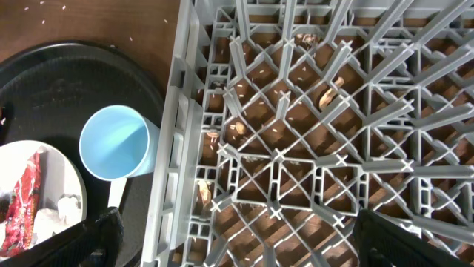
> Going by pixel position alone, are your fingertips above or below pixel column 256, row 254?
above
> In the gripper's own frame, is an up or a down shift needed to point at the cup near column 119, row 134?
down
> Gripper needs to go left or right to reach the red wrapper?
left
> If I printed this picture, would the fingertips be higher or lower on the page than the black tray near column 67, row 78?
lower
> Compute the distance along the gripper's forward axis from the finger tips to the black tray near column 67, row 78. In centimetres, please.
28.7 cm
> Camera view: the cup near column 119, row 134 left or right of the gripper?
left
